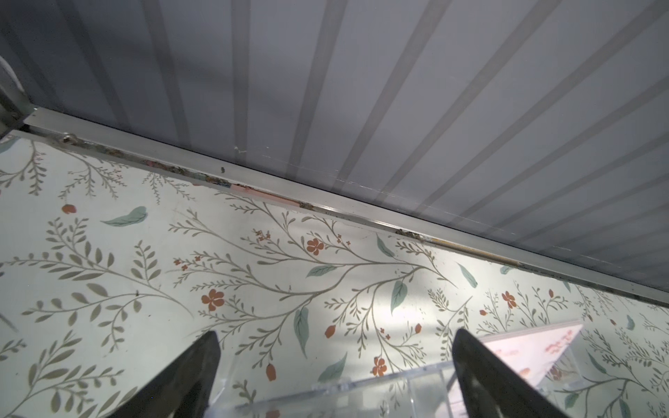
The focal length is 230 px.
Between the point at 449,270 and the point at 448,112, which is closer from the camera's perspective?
the point at 448,112

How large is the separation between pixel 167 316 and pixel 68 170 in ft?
0.46

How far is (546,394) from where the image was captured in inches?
9.19

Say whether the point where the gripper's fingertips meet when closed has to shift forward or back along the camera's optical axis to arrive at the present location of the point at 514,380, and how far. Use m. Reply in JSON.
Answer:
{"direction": "back", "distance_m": 0.027}

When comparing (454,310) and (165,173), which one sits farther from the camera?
(454,310)

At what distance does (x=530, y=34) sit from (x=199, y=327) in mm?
286

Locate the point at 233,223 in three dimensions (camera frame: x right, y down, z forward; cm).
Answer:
(-9.1, 1.2, 21.2)

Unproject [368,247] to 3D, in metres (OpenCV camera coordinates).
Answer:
(0.035, 0.037, 0.246)

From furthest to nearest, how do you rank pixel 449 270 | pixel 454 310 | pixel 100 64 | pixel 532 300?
pixel 532 300
pixel 449 270
pixel 454 310
pixel 100 64

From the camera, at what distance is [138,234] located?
0.18 meters

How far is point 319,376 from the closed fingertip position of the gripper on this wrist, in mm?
109

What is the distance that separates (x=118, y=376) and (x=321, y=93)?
0.744 ft

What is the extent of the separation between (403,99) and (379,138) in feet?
0.14

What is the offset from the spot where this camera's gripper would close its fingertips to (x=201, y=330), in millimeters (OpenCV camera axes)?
(-95, 30, 74)

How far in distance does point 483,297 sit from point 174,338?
29.7 cm

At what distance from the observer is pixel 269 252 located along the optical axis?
210 mm

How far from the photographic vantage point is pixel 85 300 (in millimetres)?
156

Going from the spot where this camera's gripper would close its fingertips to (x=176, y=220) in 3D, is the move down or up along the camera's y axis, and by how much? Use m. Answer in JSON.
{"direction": "up", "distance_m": 0.042}

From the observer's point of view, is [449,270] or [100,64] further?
[449,270]

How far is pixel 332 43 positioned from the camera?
0.531 ft

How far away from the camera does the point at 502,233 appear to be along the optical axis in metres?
0.33

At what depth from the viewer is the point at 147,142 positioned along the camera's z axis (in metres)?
0.24

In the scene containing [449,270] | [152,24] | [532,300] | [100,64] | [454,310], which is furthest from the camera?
[532,300]

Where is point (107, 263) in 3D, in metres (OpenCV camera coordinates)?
(-0.163, 0.036, 0.169)

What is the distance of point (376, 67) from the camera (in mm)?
172

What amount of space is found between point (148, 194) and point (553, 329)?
296 millimetres

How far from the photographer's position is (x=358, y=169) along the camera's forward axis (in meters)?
0.26
